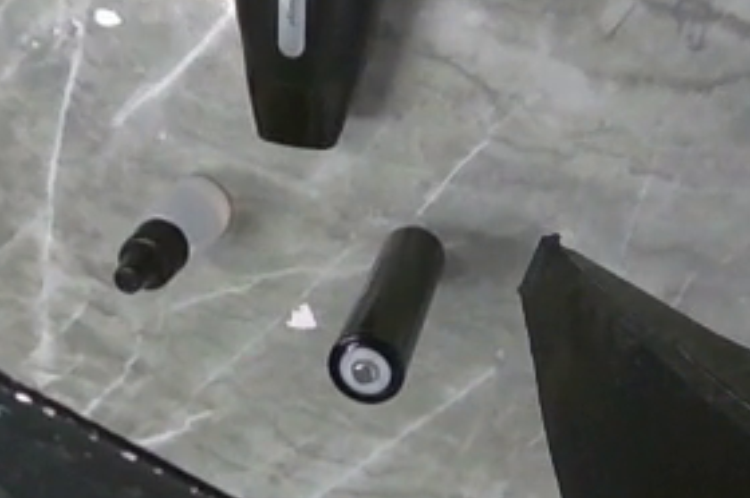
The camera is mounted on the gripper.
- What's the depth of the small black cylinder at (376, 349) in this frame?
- 0.240 meters
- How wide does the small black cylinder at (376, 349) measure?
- 0.016 meters
